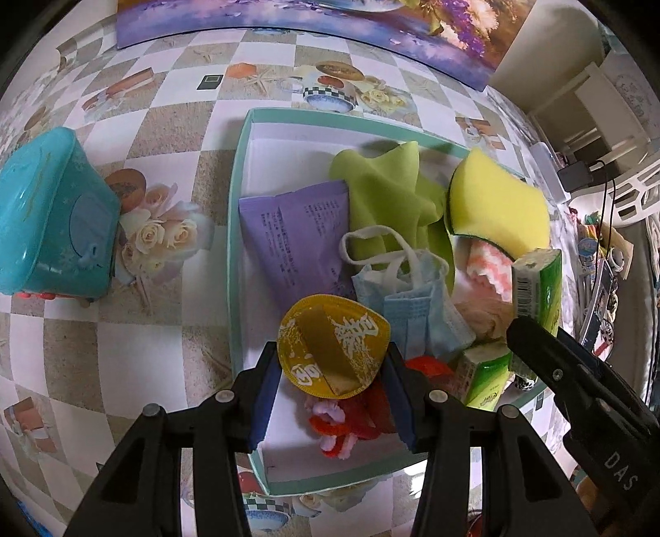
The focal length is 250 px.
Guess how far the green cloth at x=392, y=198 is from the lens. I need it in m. approximately 0.138 metres
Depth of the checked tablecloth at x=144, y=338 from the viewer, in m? approximately 0.122 metres
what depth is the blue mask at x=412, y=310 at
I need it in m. approximately 0.120 metres
